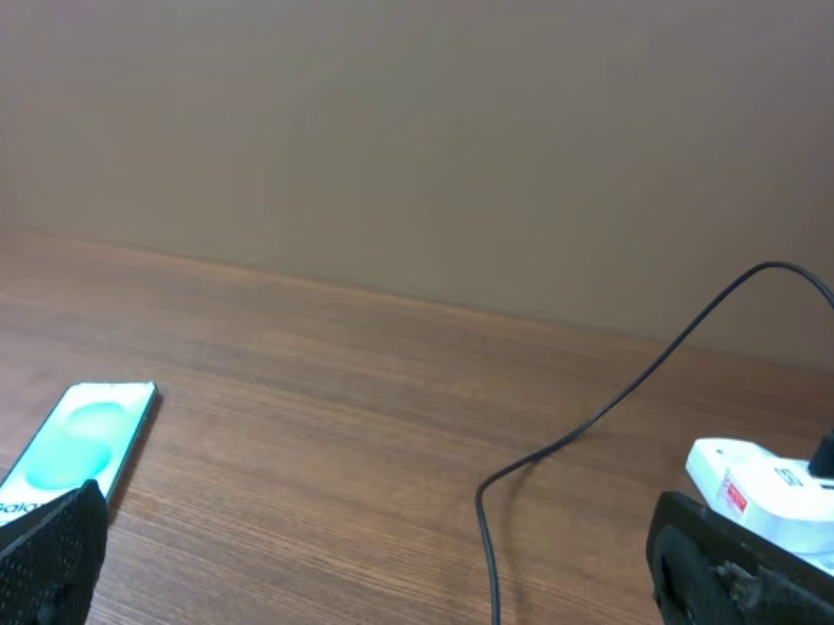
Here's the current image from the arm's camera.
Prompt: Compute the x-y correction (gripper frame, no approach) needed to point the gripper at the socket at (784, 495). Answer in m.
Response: right 0.218; down 0.145

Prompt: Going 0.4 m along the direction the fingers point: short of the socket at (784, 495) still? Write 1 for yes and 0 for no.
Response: 0

